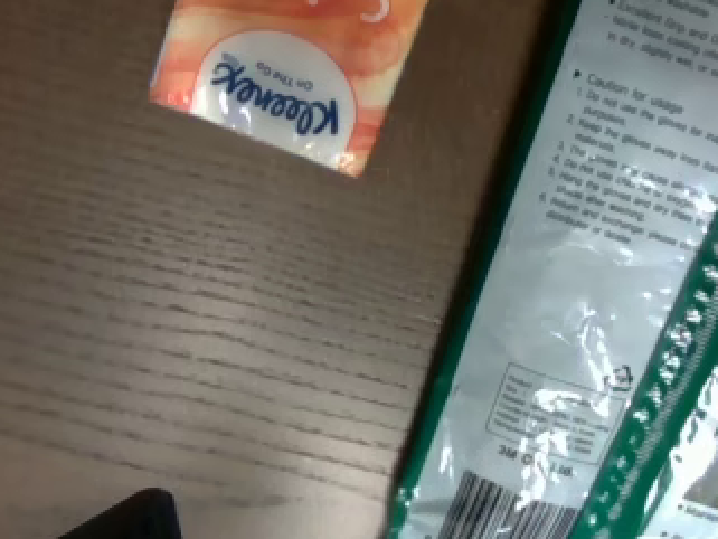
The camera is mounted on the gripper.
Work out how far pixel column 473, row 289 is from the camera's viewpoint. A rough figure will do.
Approximately 199 millimetres
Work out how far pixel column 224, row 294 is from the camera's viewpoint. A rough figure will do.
Approximately 213 millimetres
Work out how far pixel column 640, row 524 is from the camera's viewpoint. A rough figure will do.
Approximately 204 millimetres
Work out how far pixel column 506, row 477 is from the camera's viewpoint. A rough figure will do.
Approximately 208 millimetres
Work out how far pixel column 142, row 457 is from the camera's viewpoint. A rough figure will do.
Approximately 228 millimetres
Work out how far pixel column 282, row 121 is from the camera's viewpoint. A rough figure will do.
Approximately 171 millimetres
